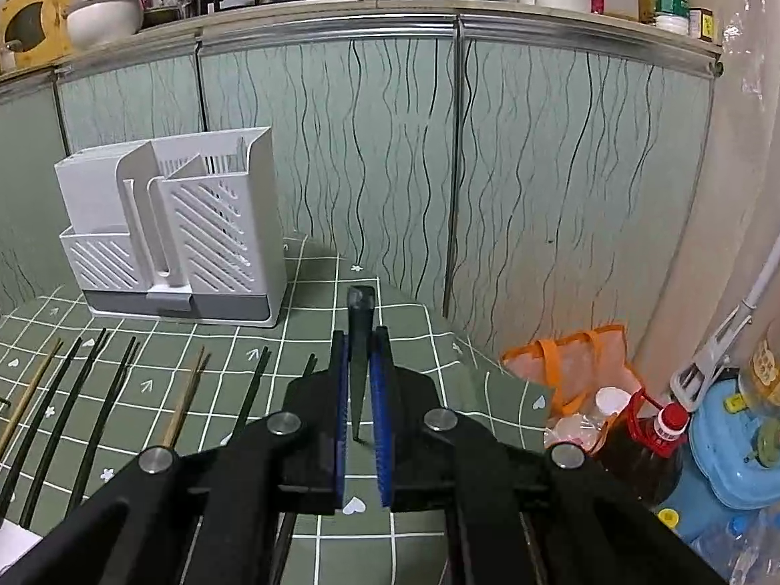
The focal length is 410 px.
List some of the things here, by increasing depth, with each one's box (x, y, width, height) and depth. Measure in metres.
1. dark bottle with red cap: [596, 402, 93, 106]; 0.391 m
2. orange bag: [502, 324, 140, 93]; 0.591 m

